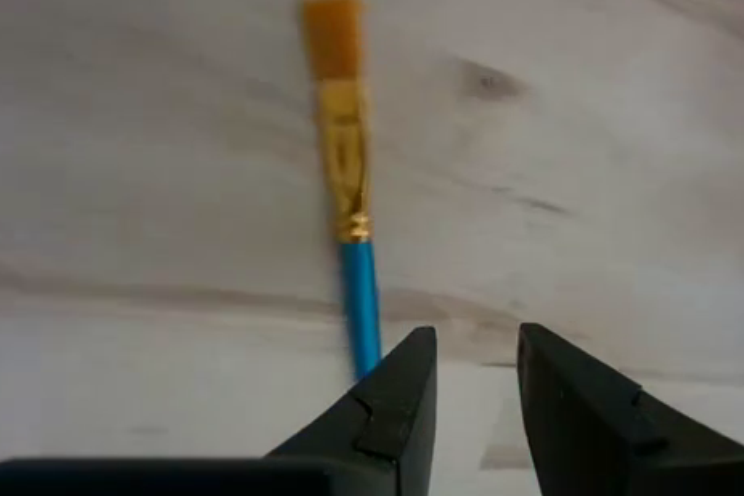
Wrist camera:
Going 7 centimetres along the direction the fingers point: short of the paintbrush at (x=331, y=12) still? Reply YES or NO. NO
Left or right of the claw is the paintbrush? left
Determine the vertical component, in the gripper camera image, of the paintbrush's offset from the gripper's pointing line. Report lengths in centimetres. Write numbers in words. up by seven centimetres
